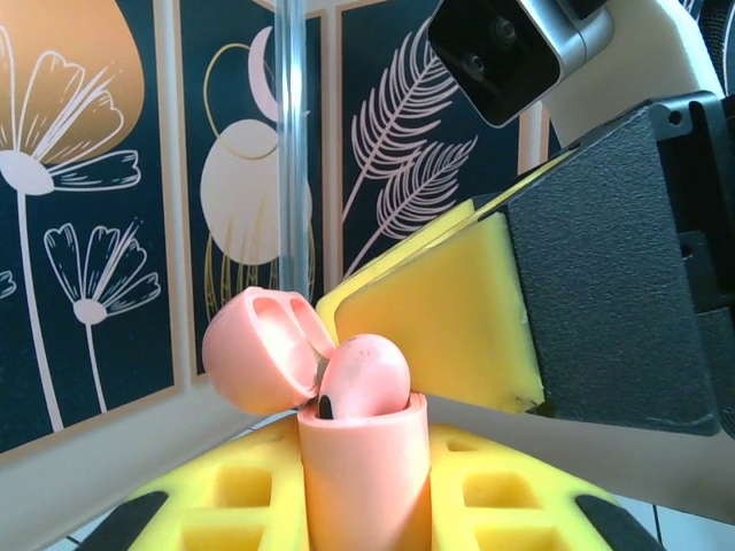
Seen from the camera, the point at (87,393) lies further off than the point at (233,357) by about 19.1 inches.
Seen from the camera, the point at (509,117) lies further off than the pink charging case at (362,482) by about 3.2 inches.
A string stretched from the point at (233,357) to the pink charging case at (362,482) would measure 1.1 inches.
The estimated depth of the point at (651,327) from the camera is 3.1 inches.
distance from the point at (423,358) to the point at (376,498) is roughly 1.1 inches
Looking through the camera, the point at (423,358) is about 3.3 inches away.
From the viewpoint of this photo, the point at (376,498) is 2.6 inches away.
